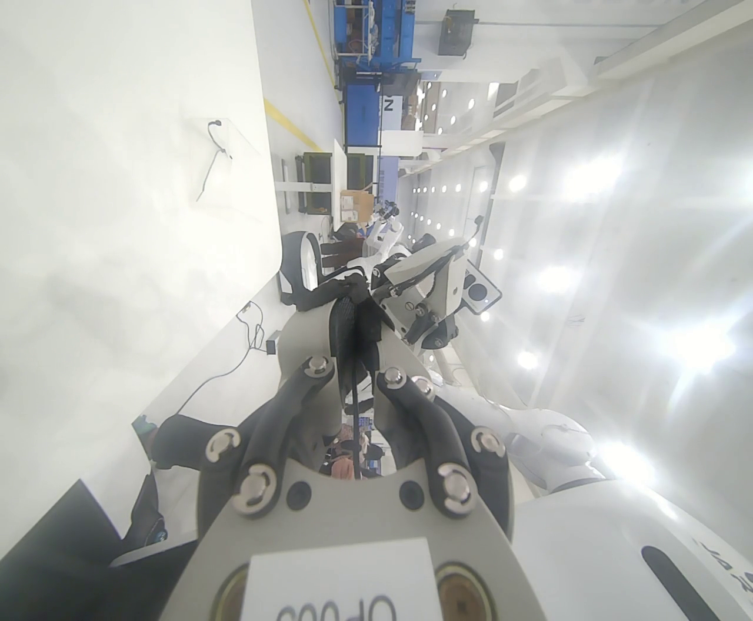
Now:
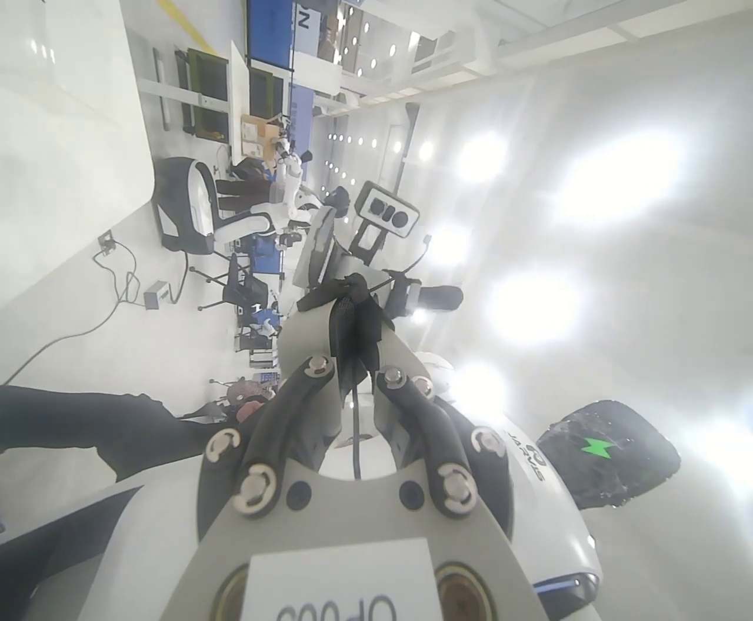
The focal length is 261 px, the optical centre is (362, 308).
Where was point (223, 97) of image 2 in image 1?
[328, 181]
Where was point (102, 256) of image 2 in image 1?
[241, 313]
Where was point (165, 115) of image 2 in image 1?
[287, 203]
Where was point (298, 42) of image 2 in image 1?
[384, 123]
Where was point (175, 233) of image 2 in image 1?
[290, 290]
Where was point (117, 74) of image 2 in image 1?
[265, 188]
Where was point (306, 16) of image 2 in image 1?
[390, 102]
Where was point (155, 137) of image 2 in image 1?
[279, 220]
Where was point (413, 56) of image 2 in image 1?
[493, 102]
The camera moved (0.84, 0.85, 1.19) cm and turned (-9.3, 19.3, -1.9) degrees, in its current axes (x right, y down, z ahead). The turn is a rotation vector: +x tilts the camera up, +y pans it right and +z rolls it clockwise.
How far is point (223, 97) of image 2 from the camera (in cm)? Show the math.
Same point in image 1: (328, 181)
Lens distortion: small
Corrected for the turn = (328, 181) rotated by (9.3, -19.3, 1.9) degrees = (227, 101)
Disparity in x = 227 - 223 = 4 px, too small to triangulate
Estimated depth ≈ 201.2 cm
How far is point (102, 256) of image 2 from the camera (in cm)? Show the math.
Same point in image 1: (241, 313)
Lens distortion: small
Corrected for the turn = (241, 313) rotated by (9.3, -19.3, 1.9) degrees = (106, 259)
Disparity in x = 106 - 102 = 4 px, too small to triangulate
Estimated depth ≈ 134.0 cm
